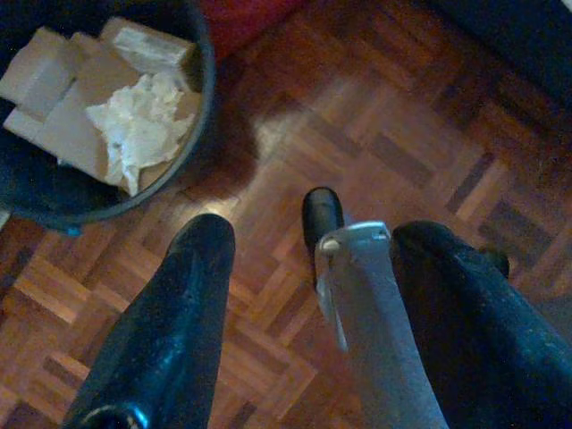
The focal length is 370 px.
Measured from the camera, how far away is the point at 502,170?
2.097ft

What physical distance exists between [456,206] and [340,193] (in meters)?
0.208

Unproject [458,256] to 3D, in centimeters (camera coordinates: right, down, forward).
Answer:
(3.5, 0.9, 7.3)

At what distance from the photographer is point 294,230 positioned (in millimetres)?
647

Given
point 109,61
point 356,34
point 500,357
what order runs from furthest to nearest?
point 356,34 → point 109,61 → point 500,357

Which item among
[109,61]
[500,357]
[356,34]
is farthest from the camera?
[356,34]

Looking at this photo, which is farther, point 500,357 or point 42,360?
point 42,360

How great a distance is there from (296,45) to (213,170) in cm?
26.1

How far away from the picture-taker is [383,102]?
0.632m

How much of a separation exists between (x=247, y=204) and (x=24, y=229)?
0.406 m

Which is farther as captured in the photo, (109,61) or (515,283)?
(515,283)

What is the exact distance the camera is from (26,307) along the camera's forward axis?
667 mm

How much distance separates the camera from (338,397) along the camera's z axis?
66.3cm

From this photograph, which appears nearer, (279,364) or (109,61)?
(109,61)

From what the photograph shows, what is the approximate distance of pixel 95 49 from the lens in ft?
1.605

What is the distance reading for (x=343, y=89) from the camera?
2.068 ft

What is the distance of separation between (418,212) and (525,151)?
0.713ft

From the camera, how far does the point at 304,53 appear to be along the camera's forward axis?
631 mm

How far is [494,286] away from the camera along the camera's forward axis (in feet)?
0.214

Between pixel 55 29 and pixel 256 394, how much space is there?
652mm

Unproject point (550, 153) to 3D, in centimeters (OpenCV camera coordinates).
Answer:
(46.9, -10.6, 63.5)

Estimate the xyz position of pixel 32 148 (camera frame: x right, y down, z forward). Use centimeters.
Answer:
(-32.5, -8.2, 46.5)

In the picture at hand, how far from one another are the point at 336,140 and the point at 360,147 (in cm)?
4.4
